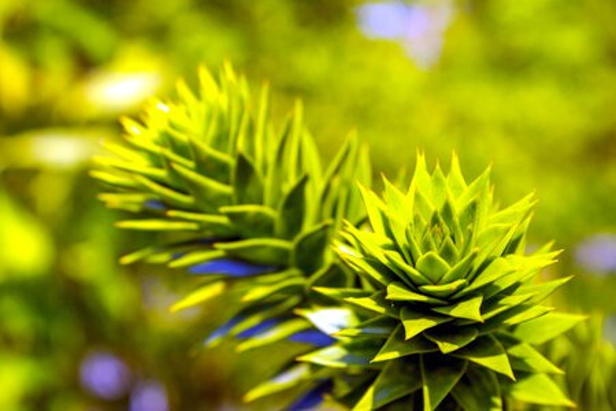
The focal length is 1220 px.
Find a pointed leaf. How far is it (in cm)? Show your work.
Pixel: (341, 355)
Opposite edges: (297, 359), (374, 354)
Size in pixels = √((374 − 297)² + (359 − 354)²) = 77 px
True size ≈ 3.0 cm
Distance = focal length × true size ÷ size in pixels = 1220 × 3.0 ÷ 77 = 47.5 cm
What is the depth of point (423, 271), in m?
0.456
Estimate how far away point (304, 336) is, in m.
0.525
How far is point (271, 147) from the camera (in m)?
0.550
